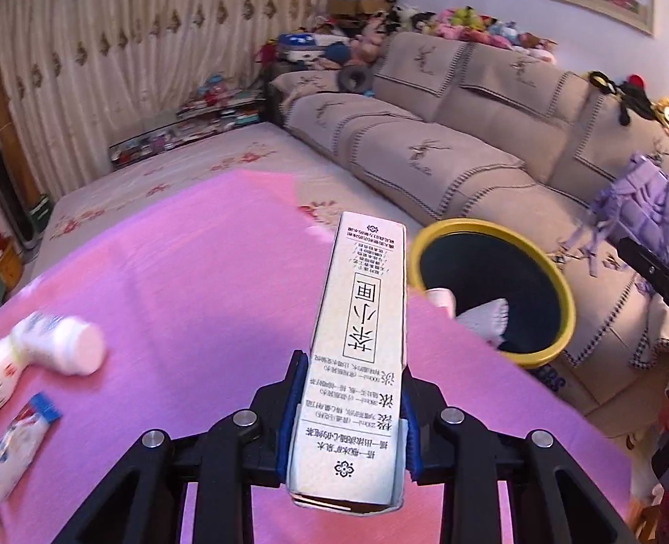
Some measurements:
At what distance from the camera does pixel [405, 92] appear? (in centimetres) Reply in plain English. The camera sees pixel [405, 92] at a depth of 163.5 cm.
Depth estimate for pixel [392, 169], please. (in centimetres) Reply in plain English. From where the picture was taken, pixel [392, 169] is about 118.2 cm away.
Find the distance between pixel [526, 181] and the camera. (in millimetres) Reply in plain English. Pixel [526, 181] is at a depth of 1052 mm.
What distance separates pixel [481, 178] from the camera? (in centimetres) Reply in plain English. The estimated depth of pixel [481, 178] from the camera is 95.2 cm.
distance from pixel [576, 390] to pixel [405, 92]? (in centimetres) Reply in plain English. The estimated distance from pixel [405, 92] to pixel [576, 390] is 179.5 cm.
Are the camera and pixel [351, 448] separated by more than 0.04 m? yes
